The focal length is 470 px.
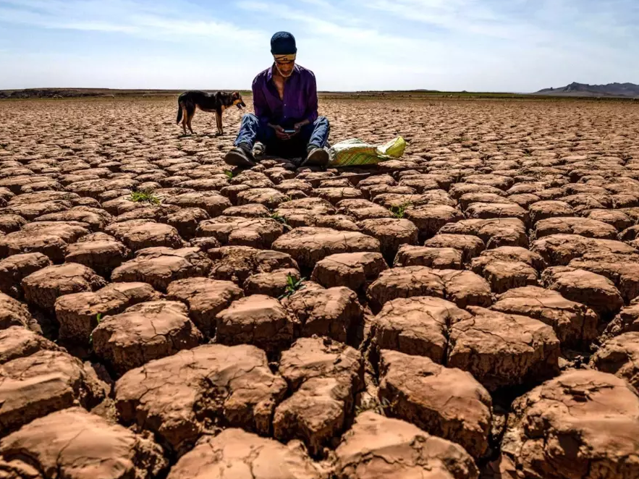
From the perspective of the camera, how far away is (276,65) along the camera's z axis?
12.8 feet

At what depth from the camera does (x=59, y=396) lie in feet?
3.52

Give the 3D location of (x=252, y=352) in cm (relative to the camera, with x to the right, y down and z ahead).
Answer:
(-18, 31, 128)

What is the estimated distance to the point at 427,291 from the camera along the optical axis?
5.27 feet

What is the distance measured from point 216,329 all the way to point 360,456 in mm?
626

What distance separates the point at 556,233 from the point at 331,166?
1.84 metres

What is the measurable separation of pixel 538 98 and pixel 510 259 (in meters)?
26.3

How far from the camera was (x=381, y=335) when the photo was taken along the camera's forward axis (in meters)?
1.36

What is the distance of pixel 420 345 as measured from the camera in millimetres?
1298

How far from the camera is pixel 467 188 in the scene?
9.61ft

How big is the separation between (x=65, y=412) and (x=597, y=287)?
5.27 feet

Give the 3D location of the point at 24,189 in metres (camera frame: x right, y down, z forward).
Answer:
(-1.86, -0.31, 2.91)

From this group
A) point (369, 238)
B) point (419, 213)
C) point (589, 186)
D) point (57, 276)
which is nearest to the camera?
point (57, 276)

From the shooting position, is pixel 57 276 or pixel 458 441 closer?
pixel 458 441

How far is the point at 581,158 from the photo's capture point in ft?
13.4

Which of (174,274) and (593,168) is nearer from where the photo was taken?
(174,274)

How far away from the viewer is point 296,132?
4.03 m

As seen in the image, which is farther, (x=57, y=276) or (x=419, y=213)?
(x=419, y=213)

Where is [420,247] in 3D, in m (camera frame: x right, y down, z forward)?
(0.42, 0.03, 1.99)

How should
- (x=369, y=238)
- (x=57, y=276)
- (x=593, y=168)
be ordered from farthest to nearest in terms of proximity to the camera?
(x=593, y=168) → (x=369, y=238) → (x=57, y=276)

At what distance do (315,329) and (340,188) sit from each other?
5.44 ft

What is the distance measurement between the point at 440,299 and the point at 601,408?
556 millimetres

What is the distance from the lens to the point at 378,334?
1.37 meters
